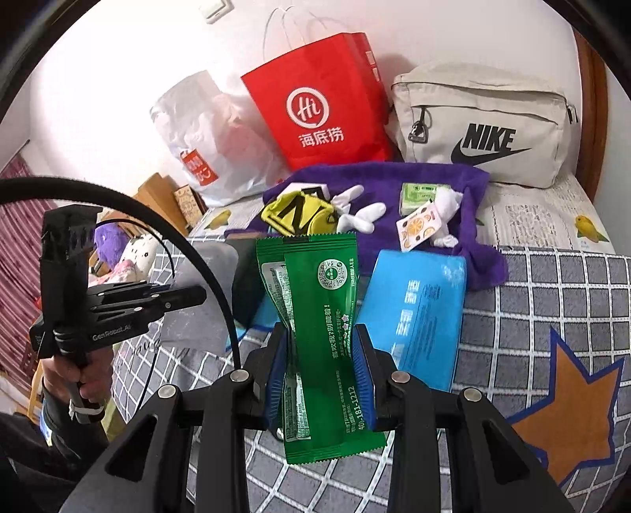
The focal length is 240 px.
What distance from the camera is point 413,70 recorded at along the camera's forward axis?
28.3cm

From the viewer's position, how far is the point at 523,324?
0.177 m

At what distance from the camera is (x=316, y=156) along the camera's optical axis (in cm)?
45.4

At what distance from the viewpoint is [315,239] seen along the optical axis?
0.418 ft

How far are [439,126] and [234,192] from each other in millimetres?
444

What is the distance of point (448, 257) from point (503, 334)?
98 mm

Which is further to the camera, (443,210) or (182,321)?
(443,210)

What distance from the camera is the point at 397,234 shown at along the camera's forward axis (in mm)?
310

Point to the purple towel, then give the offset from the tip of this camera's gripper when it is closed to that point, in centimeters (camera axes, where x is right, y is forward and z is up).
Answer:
(473,221), offset (17.9, 11.2, 9.2)

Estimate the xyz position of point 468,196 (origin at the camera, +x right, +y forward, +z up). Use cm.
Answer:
(19.5, 26.7, 9.5)

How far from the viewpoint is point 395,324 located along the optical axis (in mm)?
178

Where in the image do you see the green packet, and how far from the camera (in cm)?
(319,327), 11.6 cm

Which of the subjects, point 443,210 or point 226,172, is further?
point 226,172

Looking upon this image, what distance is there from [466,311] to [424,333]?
0.087 metres

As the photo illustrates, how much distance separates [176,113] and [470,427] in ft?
1.911

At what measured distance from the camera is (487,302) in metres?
0.207

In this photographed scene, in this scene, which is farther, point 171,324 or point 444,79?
point 444,79

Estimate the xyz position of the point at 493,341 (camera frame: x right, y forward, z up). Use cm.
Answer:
(16.6, 18.2, -7.0)

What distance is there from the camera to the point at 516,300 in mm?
194
